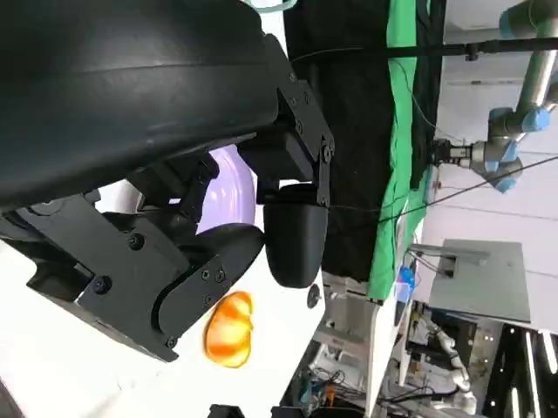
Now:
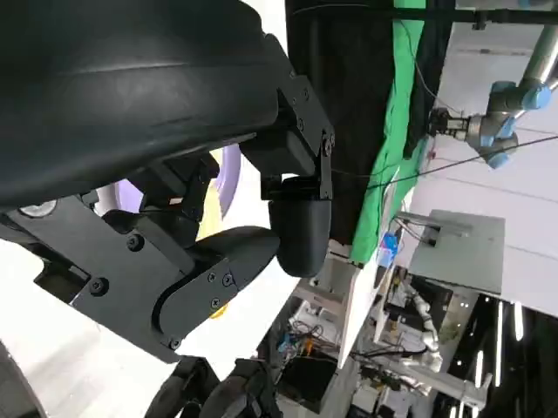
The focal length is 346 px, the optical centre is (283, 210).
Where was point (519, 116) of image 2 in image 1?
[520, 139]
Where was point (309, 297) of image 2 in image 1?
[327, 340]
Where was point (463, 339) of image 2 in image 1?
[493, 376]
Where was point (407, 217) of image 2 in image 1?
[421, 249]
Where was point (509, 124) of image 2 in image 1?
[512, 148]
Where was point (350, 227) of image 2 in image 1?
[366, 264]
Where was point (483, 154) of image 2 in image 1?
[490, 179]
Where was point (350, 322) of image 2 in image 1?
[375, 364]
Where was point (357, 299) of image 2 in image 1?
[379, 338]
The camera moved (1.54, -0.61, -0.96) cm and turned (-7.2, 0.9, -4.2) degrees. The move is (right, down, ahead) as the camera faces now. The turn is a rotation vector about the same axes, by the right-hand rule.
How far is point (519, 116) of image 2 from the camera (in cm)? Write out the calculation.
Match in image 1: (520, 139)
Lens distortion: small
With the camera's turn undone = (520, 139) rotated by (7.2, -0.9, 4.2) degrees = (526, 111)
Parallax in x = 526 − 519 = 7 px, too small to triangulate
Estimated depth ≈ 109.4 cm
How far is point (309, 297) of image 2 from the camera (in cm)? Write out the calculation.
Match in image 1: (327, 340)
Lens distortion: small
With the camera's turn undone = (327, 340) rotated by (7.2, -0.9, 4.2) degrees = (312, 295)
Parallax in x = 312 − 309 = 3 px, too small to triangulate
Estimated depth ≈ 144.4 cm
